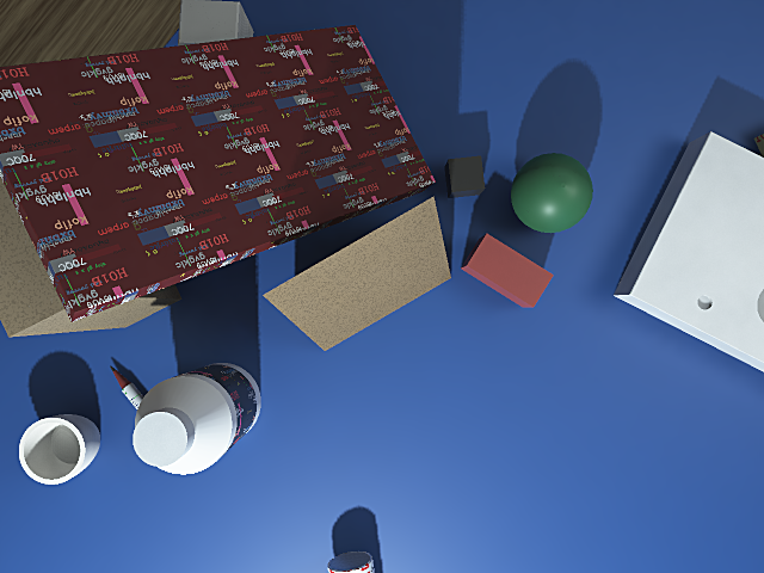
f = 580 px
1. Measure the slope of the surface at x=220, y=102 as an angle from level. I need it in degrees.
35
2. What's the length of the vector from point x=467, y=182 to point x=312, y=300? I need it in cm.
15
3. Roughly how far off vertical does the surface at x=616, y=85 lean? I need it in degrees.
90
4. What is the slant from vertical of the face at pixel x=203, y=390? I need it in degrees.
35
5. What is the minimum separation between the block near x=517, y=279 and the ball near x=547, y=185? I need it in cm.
2
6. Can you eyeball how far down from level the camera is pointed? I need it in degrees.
88
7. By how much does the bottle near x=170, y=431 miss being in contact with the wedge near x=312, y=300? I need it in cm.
6
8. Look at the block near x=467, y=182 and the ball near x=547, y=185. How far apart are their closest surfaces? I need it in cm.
2
